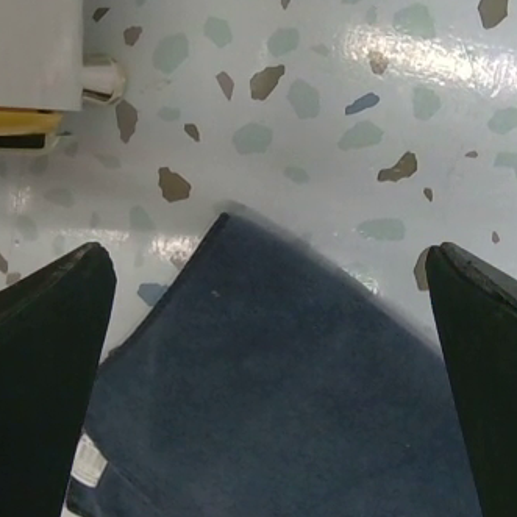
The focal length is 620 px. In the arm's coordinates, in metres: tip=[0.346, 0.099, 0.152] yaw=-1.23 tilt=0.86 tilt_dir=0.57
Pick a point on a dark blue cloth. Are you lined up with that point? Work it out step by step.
Dark blue cloth: at (277, 392)
Where the gripper would land if it went straight down: (345, 207)
Offset right in the image ≈ -0.030 m
Offset up in the image ≈ -0.088 m
Image right, in the arm's axes = (cos(yaw), sin(yaw)) = (cos(-1.23), sin(-1.23)) = (0.334, -0.942)
Image up, in the arm's axes = (-sin(yaw), cos(yaw)) = (0.942, 0.334)
Move = offset right × image right + offset up × image up = -0.030 × (0.334, -0.942) + (-0.088) × (0.942, 0.334) = (-0.093, -0.001) m
New position = tip + move = (0.346, 0.099) + (-0.093, -0.001) = (0.253, 0.098) m
Length of the move = √((-0.093)² + (-0.001)²) = 0.093 m
Lined up (within 0.02 m)? 0.093 ≥ 0.02, so no
